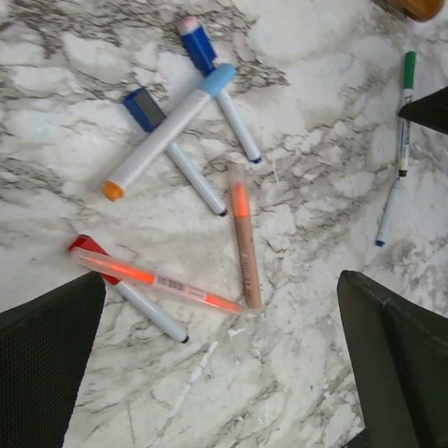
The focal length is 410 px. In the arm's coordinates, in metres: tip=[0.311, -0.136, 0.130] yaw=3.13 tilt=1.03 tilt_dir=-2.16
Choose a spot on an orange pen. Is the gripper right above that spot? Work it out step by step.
Orange pen: pixel (97, 261)
Going straight down, the gripper lands at: (102, 253)
Error right in the image: about -0.004 m
Error up in the image: about -0.004 m
Image right, in the arm's axes = (cos(yaw), sin(yaw)) = (cos(3.13), sin(3.13)) = (-1.000, 0.012)
Image up, in the arm's axes = (-sin(yaw), cos(yaw)) = (-0.012, -1.000)
Move = error right * image right + error up * image up = -0.004 * (-1.000, 0.012) + (-0.004) * (-0.012, -1.000) = (0.004, 0.004) m
New position = tip + move = (0.311, -0.136) + (0.004, 0.004) = (0.315, -0.132) m
Length of the move = sqrt(0.004^2 + 0.004^2) = 0.006 m
Lined up (within 0.02 m)? 0.006 < 0.02, so yes
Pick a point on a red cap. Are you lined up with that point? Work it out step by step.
Red cap: pixel (83, 242)
Going straight down, the gripper lands at: (102, 253)
Error right in the image: about -0.007 m
Error up in the image: about 0.007 m
Image right, in the arm's axes = (cos(yaw), sin(yaw)) = (cos(3.13), sin(3.13)) = (-1.000, 0.012)
Image up, in the arm's axes = (-sin(yaw), cos(yaw)) = (-0.012, -1.000)
Move = error right * image right + error up * image up = -0.007 * (-1.000, 0.012) + 0.007 * (-0.012, -1.000) = (0.007, -0.007) m
New position = tip + move = (0.311, -0.136) + (0.007, -0.007) = (0.318, -0.143) m
Length of the move = sqrt(0.007^2 + (-0.007)^2) = 0.010 m
Lined up (within 0.02 m)? 0.010 < 0.02, so yes
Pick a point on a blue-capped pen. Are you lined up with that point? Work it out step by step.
Blue-capped pen: pixel (196, 41)
Going straight down, the gripper lands at: (102, 253)
Error right in the image: about 0.066 m
Error up in the image: about 0.131 m
Image right, in the arm's axes = (cos(yaw), sin(yaw)) = (cos(3.13), sin(3.13)) = (-1.000, 0.012)
Image up, in the arm's axes = (-sin(yaw), cos(yaw)) = (-0.012, -1.000)
Move = error right * image right + error up * image up = 0.066 * (-1.000, 0.012) + 0.131 * (-0.012, -1.000) = (-0.068, -0.130) m
New position = tip + move = (0.311, -0.136) + (-0.068, -0.130) = (0.243, -0.266) m
Length of the move = sqrt((-0.068)^2 + (-0.130)^2) = 0.147 m
Lined up (within 0.02 m)? 0.147 >= 0.02, so no
